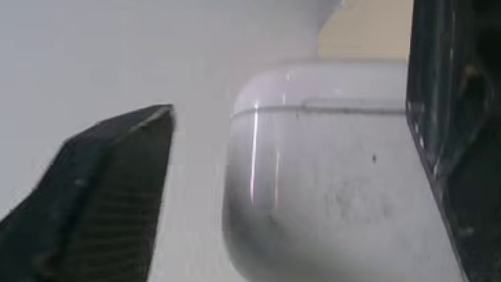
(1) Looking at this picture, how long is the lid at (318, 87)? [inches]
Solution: 1.1 inches
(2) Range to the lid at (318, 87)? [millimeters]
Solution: 89 millimeters
